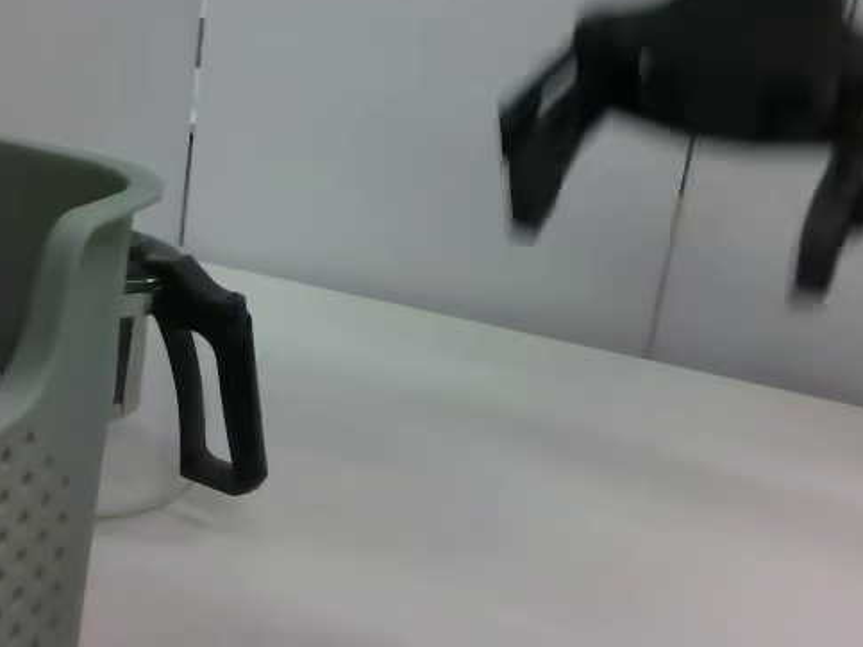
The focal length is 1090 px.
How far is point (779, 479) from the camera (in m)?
0.65
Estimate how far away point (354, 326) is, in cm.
81.0
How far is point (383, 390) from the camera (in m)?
0.70
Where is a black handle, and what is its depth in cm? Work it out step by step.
Pixel: (188, 306)
Edges: (186, 255), (237, 495)
Apparent size = √((237 - 186)² + (495 - 255)²) = 245 px
Physical size ≈ 11.1 cm
Distance = focal length · physical size / apparent size = 1090 · 11.1 / 245 = 49.4 cm
